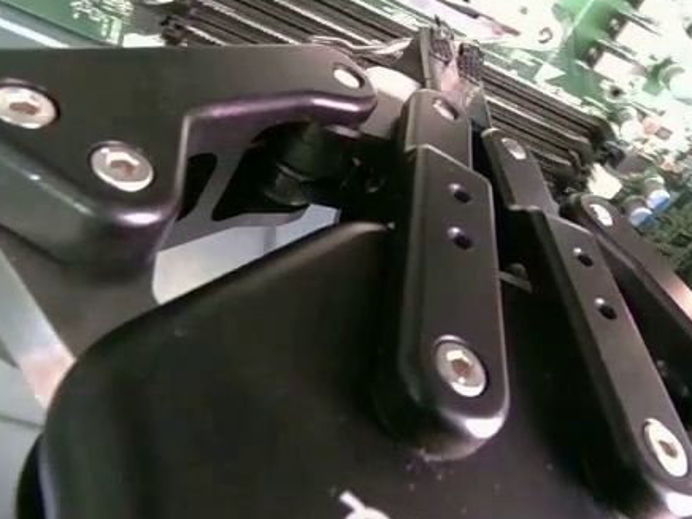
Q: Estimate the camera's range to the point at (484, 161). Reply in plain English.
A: The distance between the lens and the point at (484, 161) is 13.0 cm.
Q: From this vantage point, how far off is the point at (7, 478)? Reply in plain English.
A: Judging by eye, the point at (7, 478) is 10.5 cm from the camera.
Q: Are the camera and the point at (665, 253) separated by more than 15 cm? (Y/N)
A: Y
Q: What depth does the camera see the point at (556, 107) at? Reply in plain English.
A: Along the camera's viewing axis, the point at (556, 107) is 19.5 cm out.
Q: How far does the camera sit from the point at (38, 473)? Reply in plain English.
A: Measured from the camera, the point at (38, 473) is 6.1 cm away.
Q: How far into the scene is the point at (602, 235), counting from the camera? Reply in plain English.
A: From the viewpoint of this photo, the point at (602, 235) is 12.2 cm away.
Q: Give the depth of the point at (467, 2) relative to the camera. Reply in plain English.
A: The camera is separated from the point at (467, 2) by 17.2 cm.
